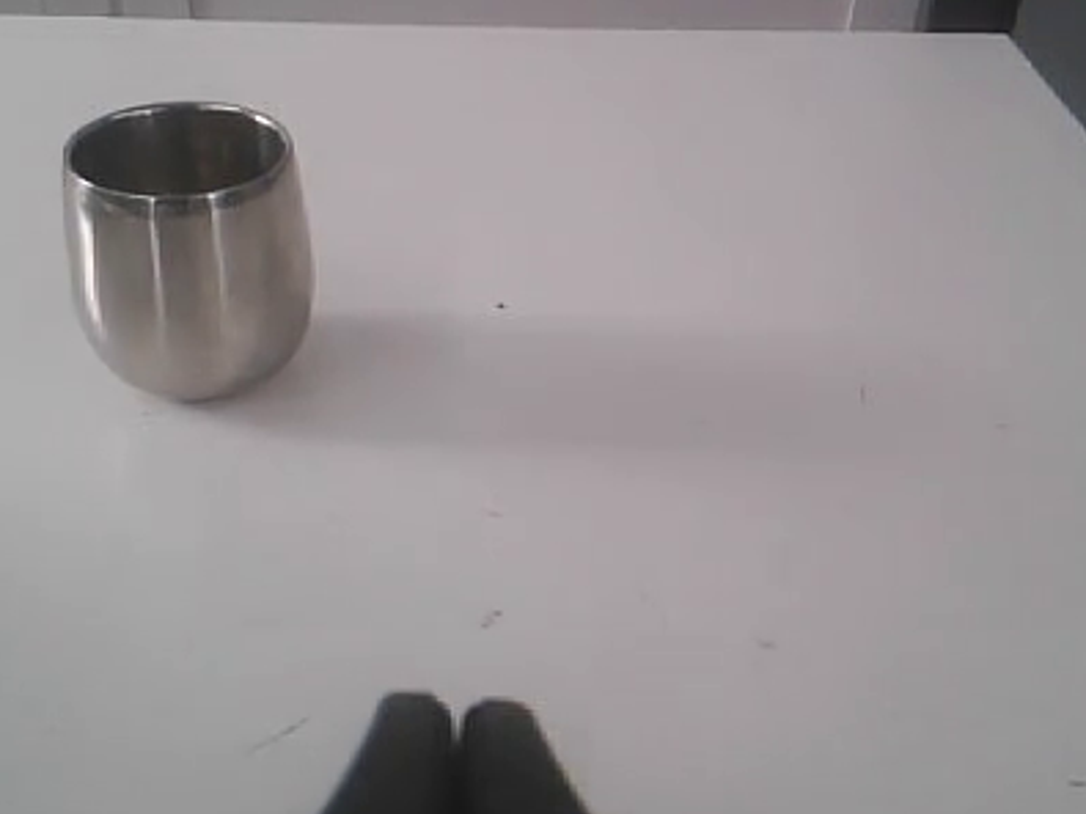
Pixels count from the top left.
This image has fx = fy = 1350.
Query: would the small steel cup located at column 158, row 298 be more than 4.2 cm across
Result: Yep
